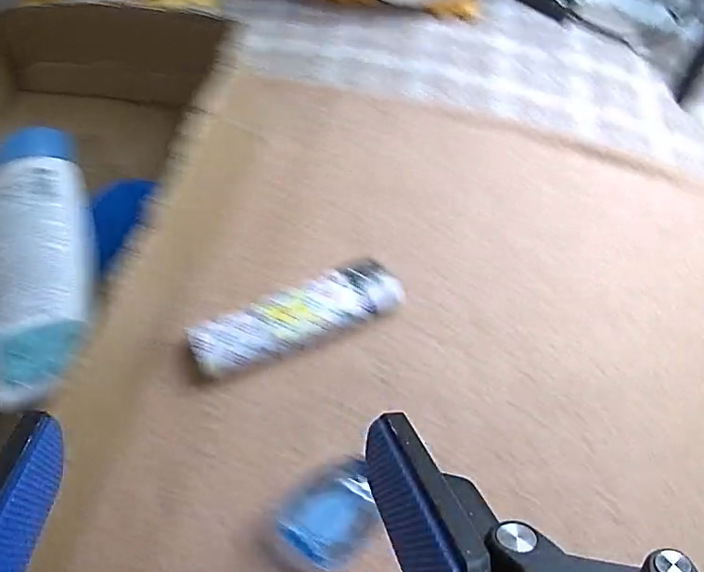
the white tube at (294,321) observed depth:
21.8 cm.
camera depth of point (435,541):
8.1 cm.
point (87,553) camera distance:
18.0 cm.
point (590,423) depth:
21.4 cm.
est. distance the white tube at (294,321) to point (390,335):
3.9 cm.
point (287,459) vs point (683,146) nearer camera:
Point (287,459).
